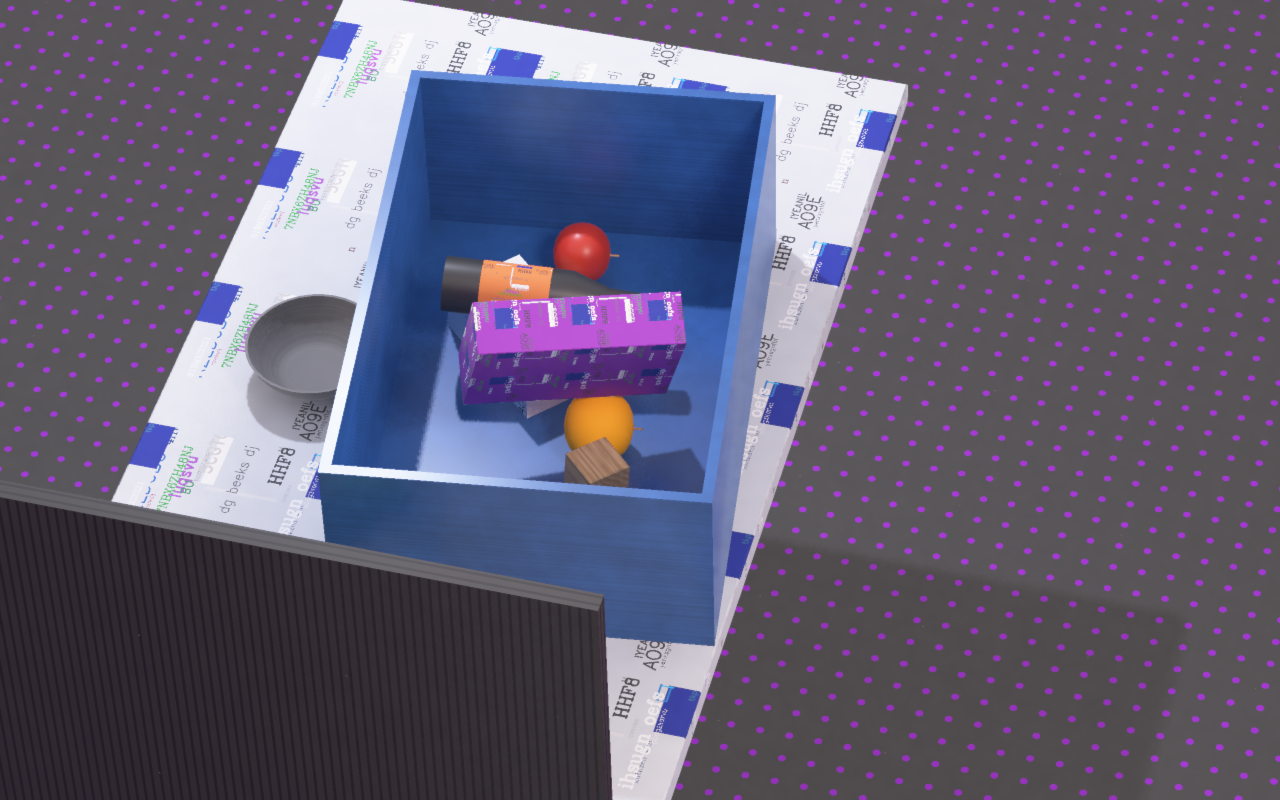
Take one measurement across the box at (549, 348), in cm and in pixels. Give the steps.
Actual size ≈ 24.4 cm
Edge pixels: (458, 354), (685, 341)
Size in pixels = √((685 − 458)² + (354 − 341)²) = 227 px
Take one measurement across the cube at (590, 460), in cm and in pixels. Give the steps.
Actual size ≈ 6.4 cm
Edge pixels: (565, 458), (626, 463)
Size in pixels = √((626 − 565)² + (463 − 458)²) = 61 px
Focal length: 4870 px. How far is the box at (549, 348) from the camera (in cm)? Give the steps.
Depth = focal length × actual size ÷ size in pixels = 4870 × 24.4 ÷ 227 = 523.5 cm
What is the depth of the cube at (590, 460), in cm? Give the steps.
Depth = focal length × actual size ÷ size in pixels = 4870 × 6.4 ÷ 61 = 511.0 cm
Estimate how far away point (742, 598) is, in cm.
601.1
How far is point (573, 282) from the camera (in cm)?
521.1
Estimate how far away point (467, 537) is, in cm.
494.7
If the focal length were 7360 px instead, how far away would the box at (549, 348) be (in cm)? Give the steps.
Depth = focal length × actual size ÷ size in pixels = 7360 × 24.4 ÷ 227 = 791.1 cm
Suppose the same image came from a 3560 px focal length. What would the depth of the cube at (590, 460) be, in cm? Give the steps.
Depth = focal length × actual size ÷ size in pixels = 3560 × 6.4 ÷ 61 = 373.5 cm
